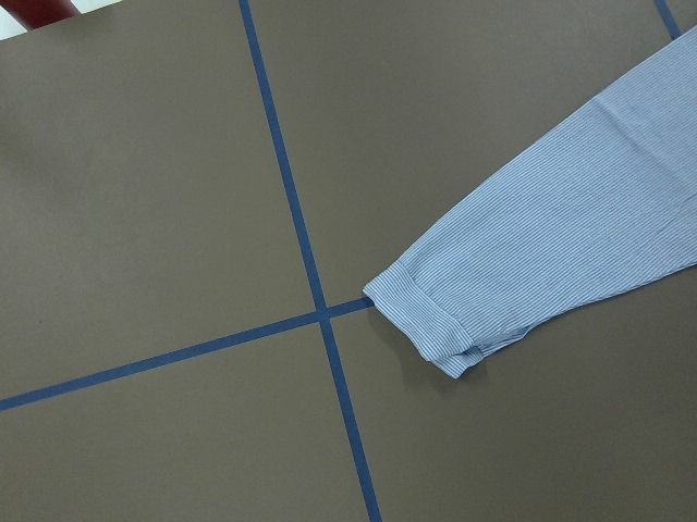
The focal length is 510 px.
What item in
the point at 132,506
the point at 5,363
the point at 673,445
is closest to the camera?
the point at 673,445

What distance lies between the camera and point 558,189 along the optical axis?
46.1 cm

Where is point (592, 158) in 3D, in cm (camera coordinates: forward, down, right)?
(46.9, -9.8, 22.6)

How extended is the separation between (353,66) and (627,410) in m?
0.405

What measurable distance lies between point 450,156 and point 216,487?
368mm

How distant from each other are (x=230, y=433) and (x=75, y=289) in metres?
0.207

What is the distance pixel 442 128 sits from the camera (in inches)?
19.29

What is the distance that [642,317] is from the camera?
0.436m

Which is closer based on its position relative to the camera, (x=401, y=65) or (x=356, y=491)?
(x=356, y=491)

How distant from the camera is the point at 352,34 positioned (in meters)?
0.521

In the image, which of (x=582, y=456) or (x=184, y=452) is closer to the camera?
(x=582, y=456)

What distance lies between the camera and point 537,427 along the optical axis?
16.74 inches

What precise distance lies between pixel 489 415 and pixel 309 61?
384mm

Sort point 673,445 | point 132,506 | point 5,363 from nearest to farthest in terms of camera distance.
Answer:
point 673,445
point 132,506
point 5,363

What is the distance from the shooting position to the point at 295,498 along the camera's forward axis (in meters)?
0.432

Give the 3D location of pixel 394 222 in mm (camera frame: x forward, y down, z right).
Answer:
(475, -39, 43)

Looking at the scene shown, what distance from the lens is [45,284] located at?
1.622ft

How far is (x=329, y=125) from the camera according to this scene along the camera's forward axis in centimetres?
50.2

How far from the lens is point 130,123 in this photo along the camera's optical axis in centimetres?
52.4

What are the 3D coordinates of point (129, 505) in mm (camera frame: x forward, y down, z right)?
(443, 212, -193)

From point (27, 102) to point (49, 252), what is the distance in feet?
0.572

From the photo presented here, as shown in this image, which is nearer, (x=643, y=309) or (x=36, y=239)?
(x=643, y=309)

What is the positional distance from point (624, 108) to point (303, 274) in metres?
0.340
